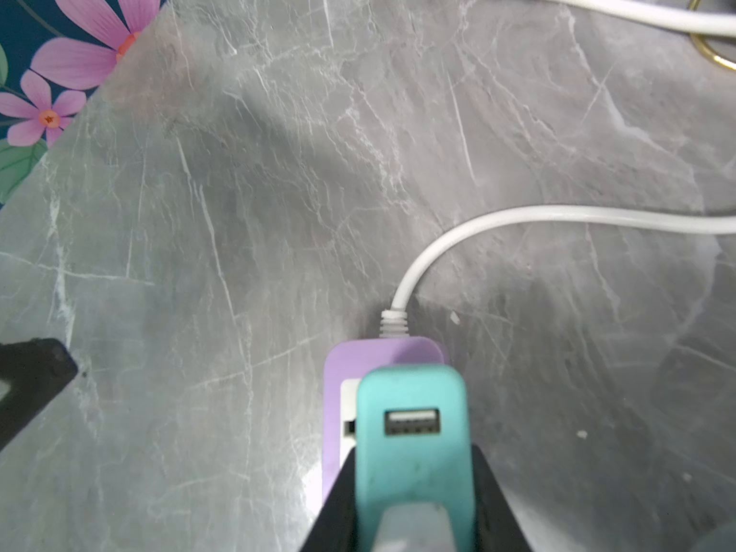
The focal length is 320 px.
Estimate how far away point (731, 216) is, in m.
0.134
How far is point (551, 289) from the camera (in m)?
0.141
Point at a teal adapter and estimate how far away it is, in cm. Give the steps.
Pixel: (421, 477)
Edges: (355, 470), (472, 468)
Size in pixels = √((472 - 355)² + (470 - 468)²) = 117 px
Real size ≈ 2.5 cm
Distance from the camera = focal length × real size / size in pixels = 320 × 2.5 / 117 = 6.8 cm
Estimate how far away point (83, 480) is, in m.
0.161
